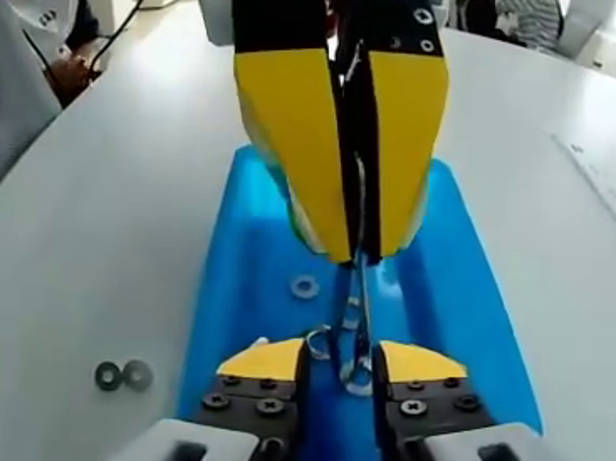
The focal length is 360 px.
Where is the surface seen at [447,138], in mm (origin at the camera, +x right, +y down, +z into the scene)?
(134, -87, 314)

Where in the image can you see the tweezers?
(351, 302)

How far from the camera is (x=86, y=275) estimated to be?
0.18 metres

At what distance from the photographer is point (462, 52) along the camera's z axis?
1.739 feet

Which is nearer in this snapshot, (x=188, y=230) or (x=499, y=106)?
(x=188, y=230)

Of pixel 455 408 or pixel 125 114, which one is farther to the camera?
pixel 125 114

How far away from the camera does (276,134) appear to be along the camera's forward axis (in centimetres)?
7.0

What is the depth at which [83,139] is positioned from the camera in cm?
27.1

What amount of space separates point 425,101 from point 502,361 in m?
0.11

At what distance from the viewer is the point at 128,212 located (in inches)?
8.67

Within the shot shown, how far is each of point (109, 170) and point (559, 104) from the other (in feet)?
1.95

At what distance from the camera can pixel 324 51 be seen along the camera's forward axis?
70 millimetres

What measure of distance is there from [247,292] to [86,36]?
97.4cm

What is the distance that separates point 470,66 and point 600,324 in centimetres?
45.8

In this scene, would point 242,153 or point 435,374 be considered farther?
point 242,153

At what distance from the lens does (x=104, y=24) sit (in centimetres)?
239.9

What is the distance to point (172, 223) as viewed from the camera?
0.22 metres

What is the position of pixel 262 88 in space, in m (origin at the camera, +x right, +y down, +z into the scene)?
(-0.010, -0.029, 0.069)
